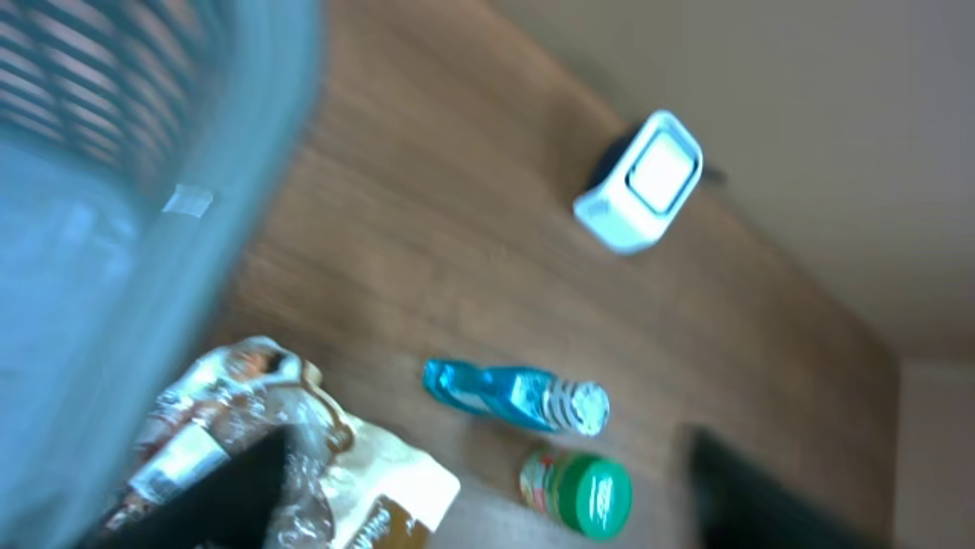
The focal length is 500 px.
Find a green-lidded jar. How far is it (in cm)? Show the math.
Location: (576, 485)
Opposite edges: (526, 464), (630, 512)
Size in pixels = sqrt((630 - 526)^2 + (512 - 464)^2) = 115 px
Real size ≈ 9.8 cm
Distance from the camera = focal length * real size / size in pixels = 500 * 9.8 / 115 = 42.6 cm
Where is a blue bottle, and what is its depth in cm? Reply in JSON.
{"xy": [520, 394], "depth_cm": 32.1}
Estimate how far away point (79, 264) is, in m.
0.304
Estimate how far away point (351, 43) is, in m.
0.437
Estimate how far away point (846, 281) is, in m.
0.780
